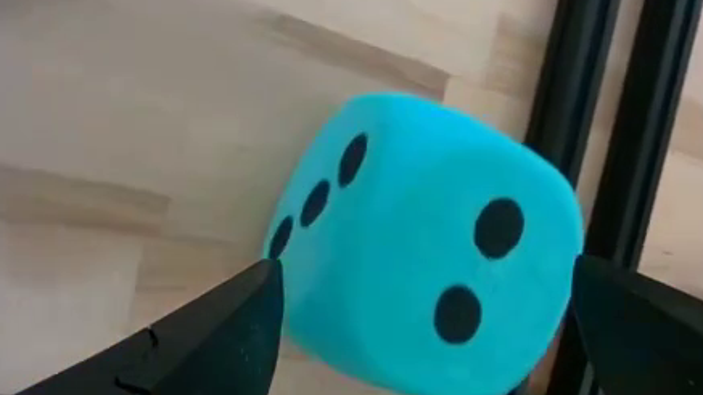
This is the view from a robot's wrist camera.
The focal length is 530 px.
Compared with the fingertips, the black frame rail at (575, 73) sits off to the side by 7.4 centimeters right.
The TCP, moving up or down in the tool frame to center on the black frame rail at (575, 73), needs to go 2.5 centimeters up.
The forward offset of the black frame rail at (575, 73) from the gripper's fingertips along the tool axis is 15.0 centimeters.
